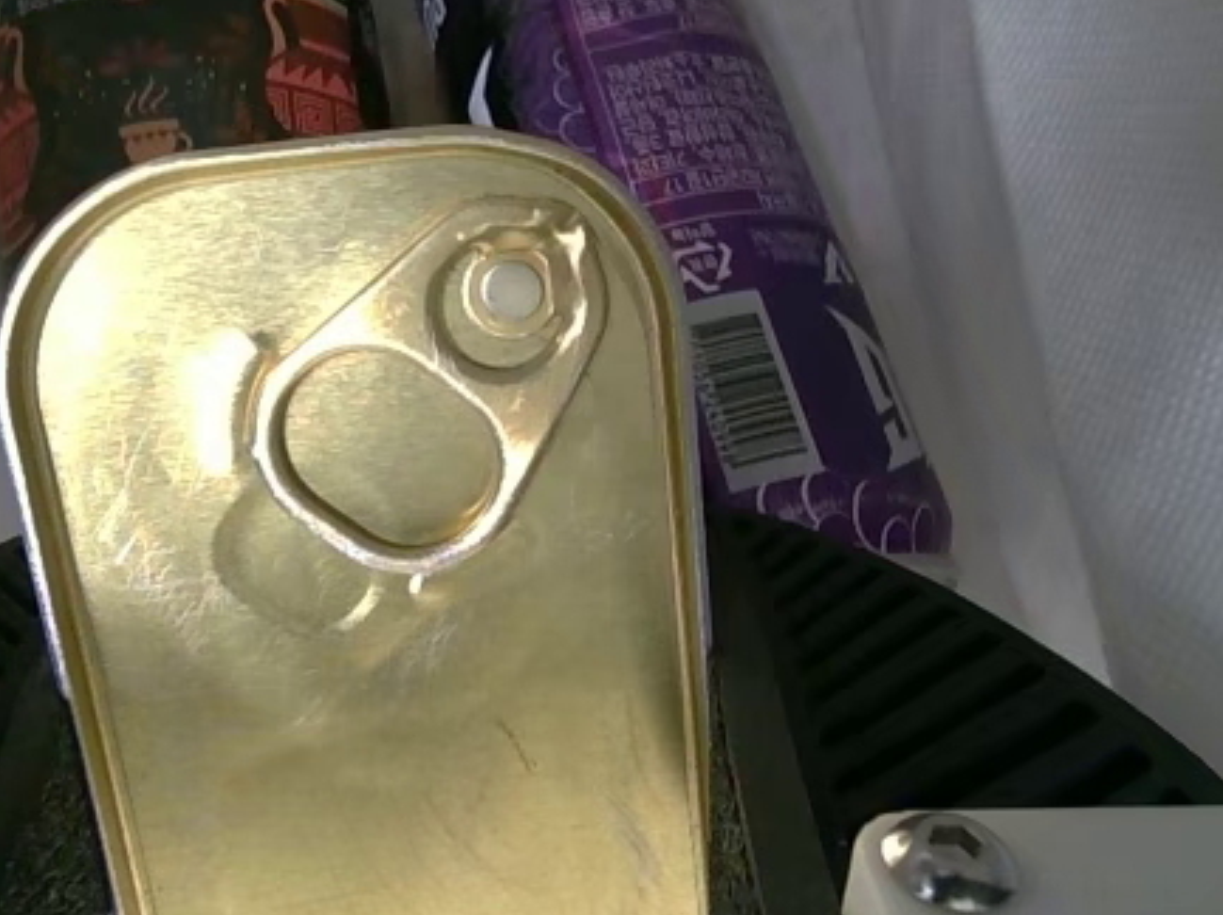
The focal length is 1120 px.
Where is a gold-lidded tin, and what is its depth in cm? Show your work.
Position in the image: (348, 427)
Endpoints: (60, 661), (700, 626)
Size in the image = sqrt((700 - 60)**2 + (661 - 626)**2) = 641 px
Real size ~ 5.3 cm
Depth = focal length * real size / size in the image = 1120 * 5.3 / 641 = 9.3 cm
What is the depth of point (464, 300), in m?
0.089
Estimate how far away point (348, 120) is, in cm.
16.8
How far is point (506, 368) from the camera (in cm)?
9.0
